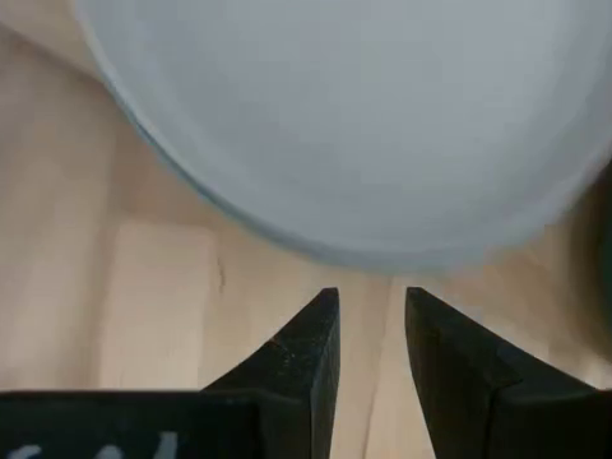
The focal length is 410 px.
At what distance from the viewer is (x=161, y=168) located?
0.187m

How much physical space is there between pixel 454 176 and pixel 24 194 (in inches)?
6.76

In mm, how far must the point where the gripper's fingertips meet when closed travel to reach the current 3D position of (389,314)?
113

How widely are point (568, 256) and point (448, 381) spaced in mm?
153

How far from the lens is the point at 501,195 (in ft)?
0.493

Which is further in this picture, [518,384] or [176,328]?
[176,328]

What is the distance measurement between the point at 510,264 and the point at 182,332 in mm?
153

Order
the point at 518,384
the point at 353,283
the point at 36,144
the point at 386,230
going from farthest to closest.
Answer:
the point at 353,283 > the point at 36,144 > the point at 386,230 > the point at 518,384

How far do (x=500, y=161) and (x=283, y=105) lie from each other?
0.281 ft

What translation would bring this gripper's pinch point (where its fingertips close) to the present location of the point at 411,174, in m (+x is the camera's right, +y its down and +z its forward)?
(0.020, -0.040, 0.044)

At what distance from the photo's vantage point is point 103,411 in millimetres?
36

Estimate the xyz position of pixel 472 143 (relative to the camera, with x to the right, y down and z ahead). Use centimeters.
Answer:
(6.5, -3.4, 15.6)

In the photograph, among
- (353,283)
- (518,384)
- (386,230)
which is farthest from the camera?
(353,283)

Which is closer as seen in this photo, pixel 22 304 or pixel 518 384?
pixel 518 384

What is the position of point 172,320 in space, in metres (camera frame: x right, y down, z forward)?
(-0.060, 0.041, 0.191)

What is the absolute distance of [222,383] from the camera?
0.062m

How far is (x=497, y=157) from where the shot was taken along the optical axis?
15.5 cm

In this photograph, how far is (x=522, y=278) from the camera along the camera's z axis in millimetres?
183

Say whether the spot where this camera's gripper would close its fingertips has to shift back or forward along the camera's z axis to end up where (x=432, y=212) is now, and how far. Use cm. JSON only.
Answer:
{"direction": "forward", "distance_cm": 3.9}

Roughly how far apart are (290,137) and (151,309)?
0.103 m

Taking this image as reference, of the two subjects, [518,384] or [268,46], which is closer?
[518,384]

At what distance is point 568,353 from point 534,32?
19.3 cm

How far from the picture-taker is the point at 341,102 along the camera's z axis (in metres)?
0.150

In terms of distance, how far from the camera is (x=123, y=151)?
18.3 cm

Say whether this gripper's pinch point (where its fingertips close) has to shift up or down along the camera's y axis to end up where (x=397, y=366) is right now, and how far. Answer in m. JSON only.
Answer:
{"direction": "down", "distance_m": 0.055}

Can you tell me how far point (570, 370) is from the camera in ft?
0.803

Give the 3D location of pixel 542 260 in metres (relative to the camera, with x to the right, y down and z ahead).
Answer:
(0.112, 0.015, 0.185)
